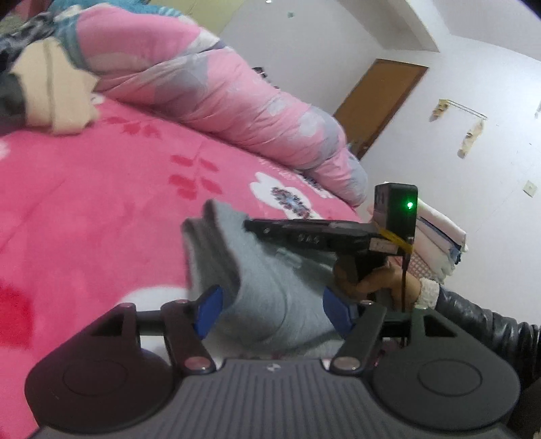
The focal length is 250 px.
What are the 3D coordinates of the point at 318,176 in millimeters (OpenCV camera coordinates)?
(188, -231, 1028)

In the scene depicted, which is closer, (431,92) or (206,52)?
(206,52)

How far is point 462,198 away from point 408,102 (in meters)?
1.132

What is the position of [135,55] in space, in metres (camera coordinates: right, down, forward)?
(-0.300, -0.385, 0.386)

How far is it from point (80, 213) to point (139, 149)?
0.712ft

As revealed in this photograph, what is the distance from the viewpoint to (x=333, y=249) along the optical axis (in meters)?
0.252

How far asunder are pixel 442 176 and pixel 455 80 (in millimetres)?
1018

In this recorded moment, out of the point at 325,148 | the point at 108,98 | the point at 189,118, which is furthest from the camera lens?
the point at 325,148

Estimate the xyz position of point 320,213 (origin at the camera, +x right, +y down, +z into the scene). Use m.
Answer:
(0.131, -0.053, 0.698)

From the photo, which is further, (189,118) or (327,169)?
(327,169)

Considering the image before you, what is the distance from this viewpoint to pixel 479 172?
1.254 meters

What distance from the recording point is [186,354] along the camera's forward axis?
0.065 m

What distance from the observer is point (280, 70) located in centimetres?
227.4

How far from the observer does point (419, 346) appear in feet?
0.203

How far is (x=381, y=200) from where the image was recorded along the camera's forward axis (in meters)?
0.252

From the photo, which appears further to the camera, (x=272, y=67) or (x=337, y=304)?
(x=272, y=67)

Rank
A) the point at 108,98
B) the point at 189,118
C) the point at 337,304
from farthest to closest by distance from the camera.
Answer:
1. the point at 189,118
2. the point at 108,98
3. the point at 337,304

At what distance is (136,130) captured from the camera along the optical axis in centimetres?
39.6

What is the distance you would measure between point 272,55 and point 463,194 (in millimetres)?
2189

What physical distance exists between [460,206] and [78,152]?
1.854 m

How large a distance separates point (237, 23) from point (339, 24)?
1142 mm

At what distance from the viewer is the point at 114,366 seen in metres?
0.052

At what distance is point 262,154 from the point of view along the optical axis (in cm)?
79.0
